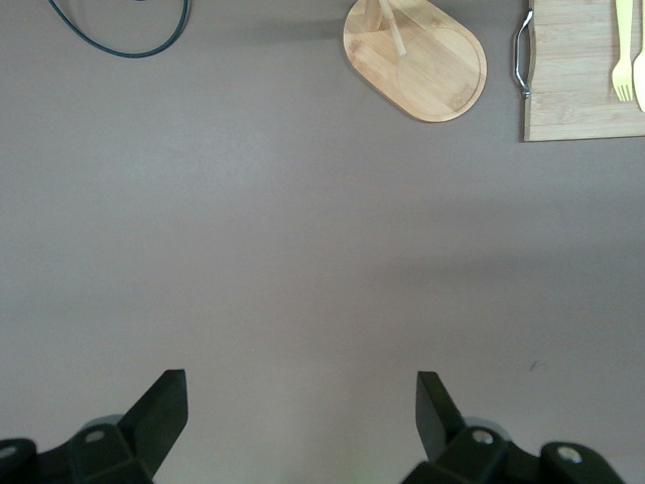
Is the spot at pixel (103, 123) nearer than 90 cm to the camera or not? Write 1 for yes and 0 for no.
1
Can you tell how far the spot at pixel (385, 352) is from the camera? Reply in plain English.
Around 63.8 cm.
From the camera's point of view, is the rack at (418, 65) more than 23 cm away? Write 1 for yes and 0 for no.
1
